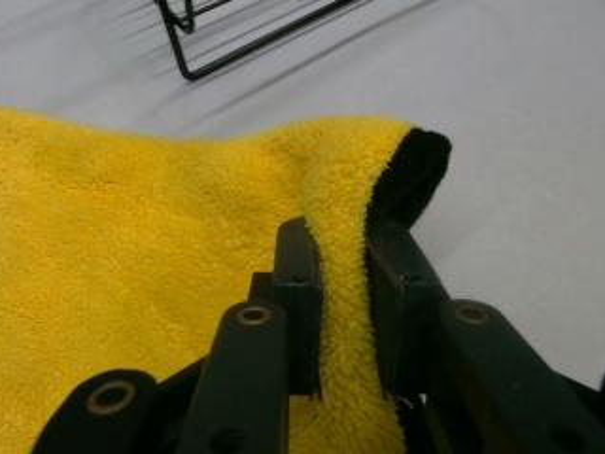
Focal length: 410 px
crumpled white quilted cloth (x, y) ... Not in this picture
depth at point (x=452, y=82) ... 20.9 centimetres
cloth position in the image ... (x=86, y=275)
